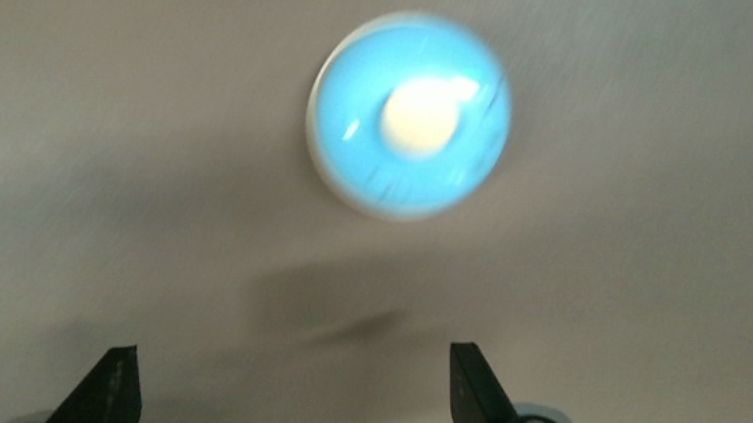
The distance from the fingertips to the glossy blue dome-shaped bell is 84 mm.
